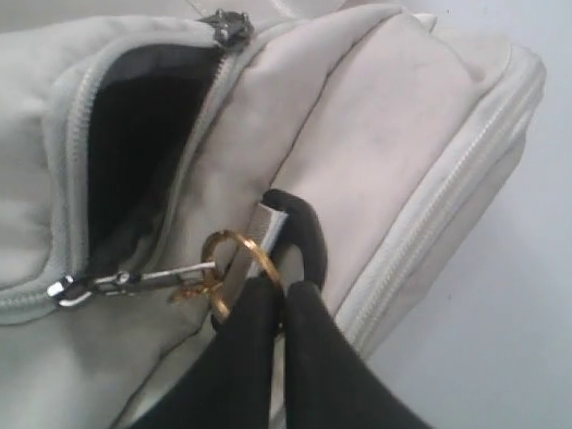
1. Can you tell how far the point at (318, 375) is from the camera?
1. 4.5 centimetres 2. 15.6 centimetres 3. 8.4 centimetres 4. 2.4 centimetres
3
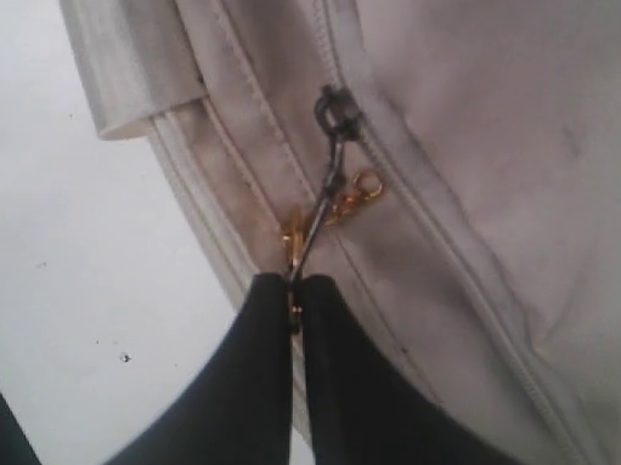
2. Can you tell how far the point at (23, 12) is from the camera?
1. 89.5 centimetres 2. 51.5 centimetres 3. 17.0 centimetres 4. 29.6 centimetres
4
